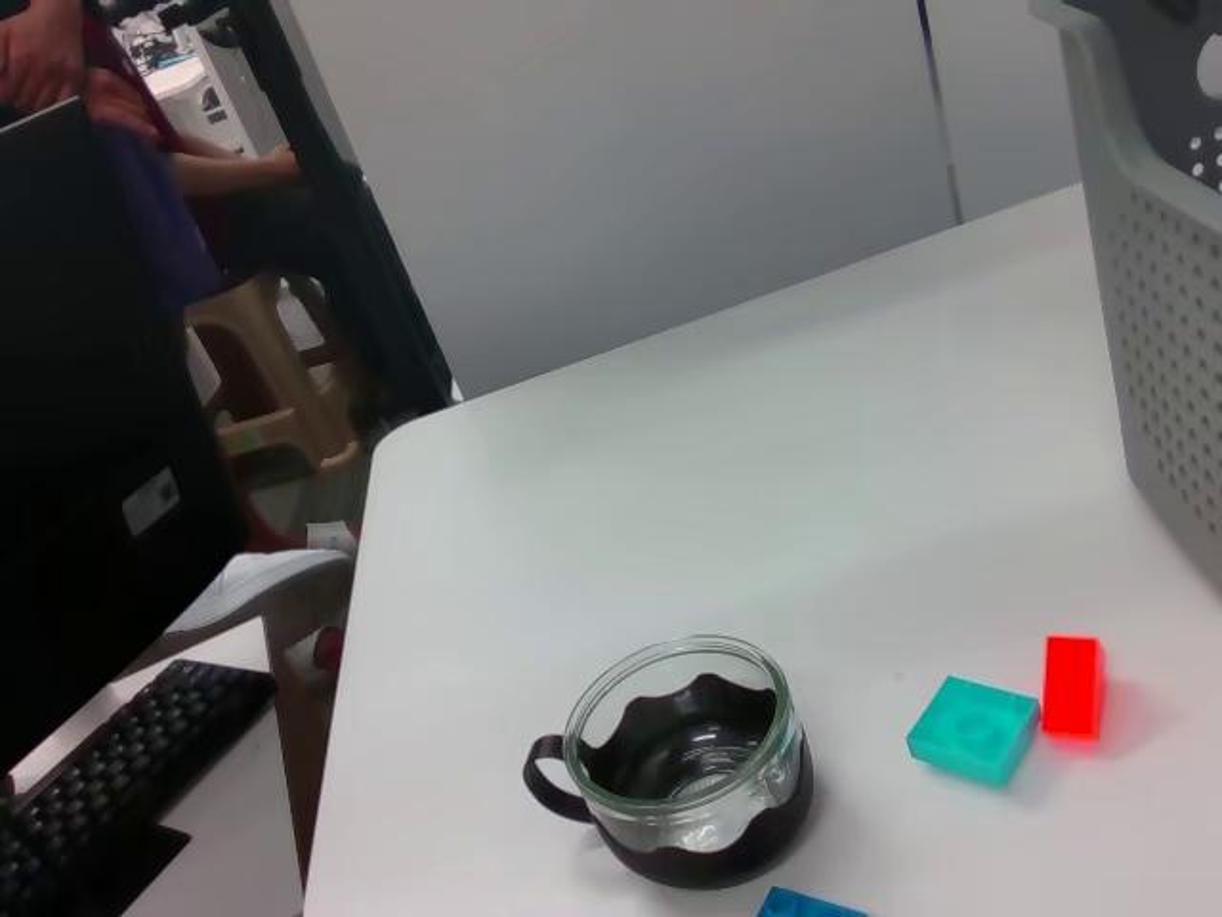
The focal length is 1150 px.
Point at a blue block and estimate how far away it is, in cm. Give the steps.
Position in the image: (974, 730)
Edge pixels: (958, 772), (986, 687)
Span in pixels = √((986 − 958)² + (772 − 687)²) = 89 px
Physical span ≈ 3.1 cm
Depth = focal length × physical span ÷ span in pixels = 1150 × 3.1 ÷ 89 = 40.1 cm
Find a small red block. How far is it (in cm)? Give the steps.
Position in the image: (1075, 658)
Edge pixels: (1073, 637), (1073, 736)
Span in pixels = 736 − 637 = 99 px
Physical span ≈ 3.1 cm
Depth = focal length × physical span ÷ span in pixels = 1150 × 3.1 ÷ 99 = 36.0 cm
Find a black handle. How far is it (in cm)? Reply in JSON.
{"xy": [569, 807], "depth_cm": 39.3}
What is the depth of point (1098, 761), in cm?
35.9
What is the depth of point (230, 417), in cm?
249.4
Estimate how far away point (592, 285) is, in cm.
81.9
